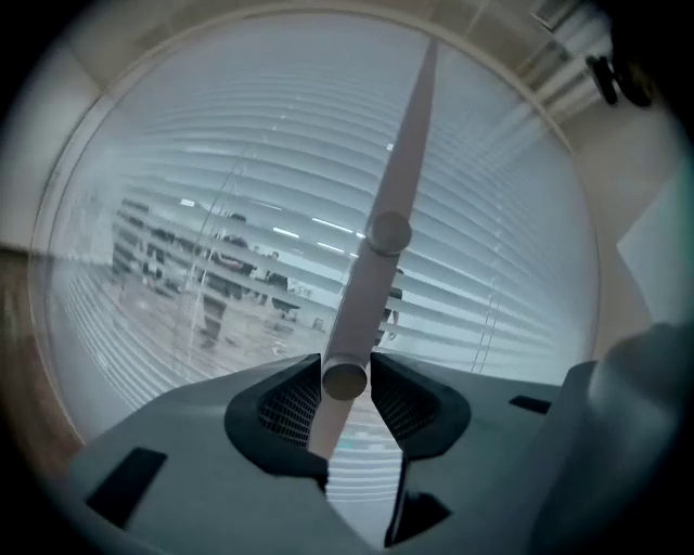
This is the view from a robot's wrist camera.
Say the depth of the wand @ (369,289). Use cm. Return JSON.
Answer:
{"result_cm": 11.3}
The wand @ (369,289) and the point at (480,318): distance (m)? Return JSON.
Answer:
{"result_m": 0.171}
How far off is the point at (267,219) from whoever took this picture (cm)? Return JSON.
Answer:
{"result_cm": 14.0}
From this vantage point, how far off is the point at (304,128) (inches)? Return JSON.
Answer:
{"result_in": 5.8}
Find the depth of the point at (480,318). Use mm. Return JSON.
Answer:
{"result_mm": 172}
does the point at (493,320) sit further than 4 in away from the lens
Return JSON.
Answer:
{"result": true}
